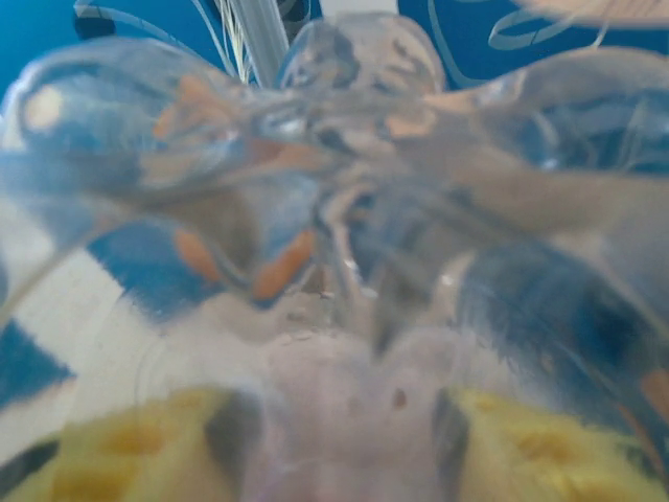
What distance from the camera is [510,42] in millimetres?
209

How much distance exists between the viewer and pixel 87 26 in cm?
39.1

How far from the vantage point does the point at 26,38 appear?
37.4 centimetres

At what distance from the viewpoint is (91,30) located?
39.4cm

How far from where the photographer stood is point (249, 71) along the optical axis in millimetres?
480

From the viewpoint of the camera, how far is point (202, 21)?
0.435 meters
